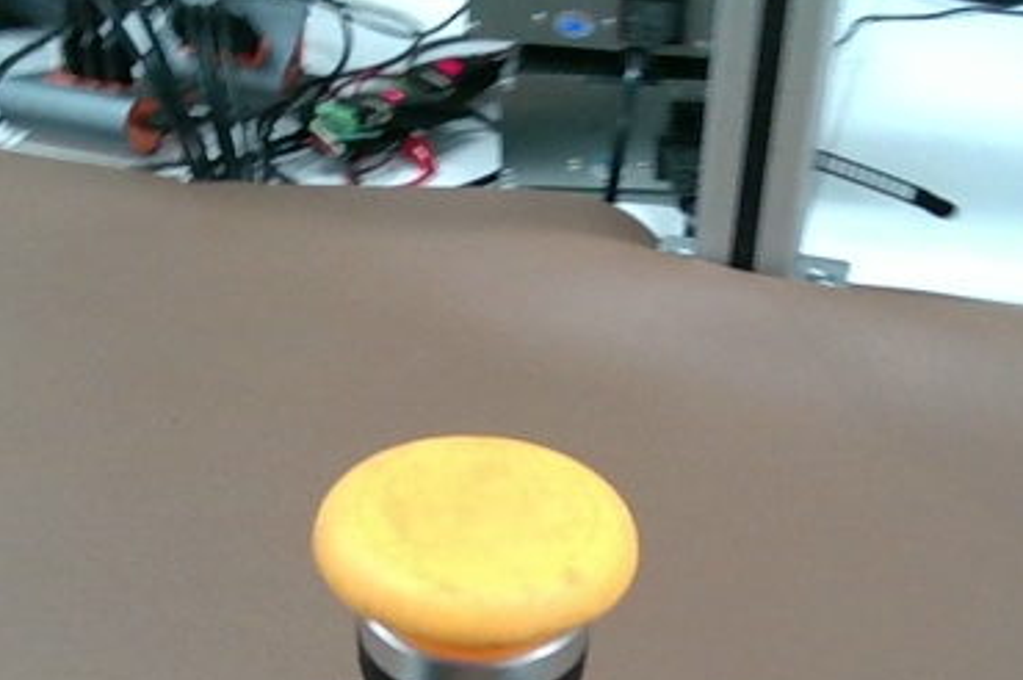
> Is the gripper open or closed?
Can't tell; no gripper jaws are visible
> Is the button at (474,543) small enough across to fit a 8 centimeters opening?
yes
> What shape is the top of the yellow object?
Round, like a mushroom cap
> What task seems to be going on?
Unclear; possibly approaching the yellow knob
